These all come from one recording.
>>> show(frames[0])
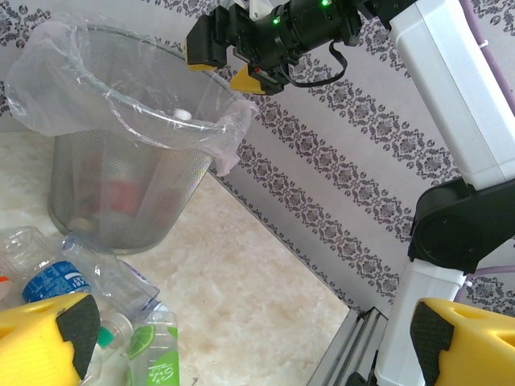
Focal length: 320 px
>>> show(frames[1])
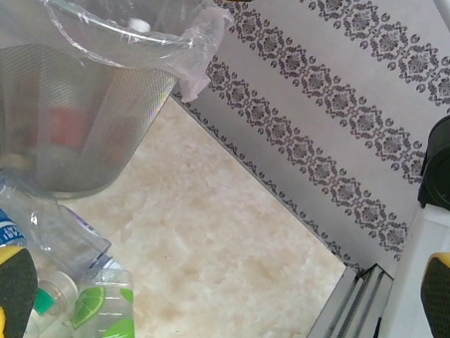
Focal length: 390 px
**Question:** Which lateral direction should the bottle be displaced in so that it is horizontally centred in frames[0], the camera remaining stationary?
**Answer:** right

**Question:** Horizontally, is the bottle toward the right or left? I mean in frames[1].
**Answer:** left

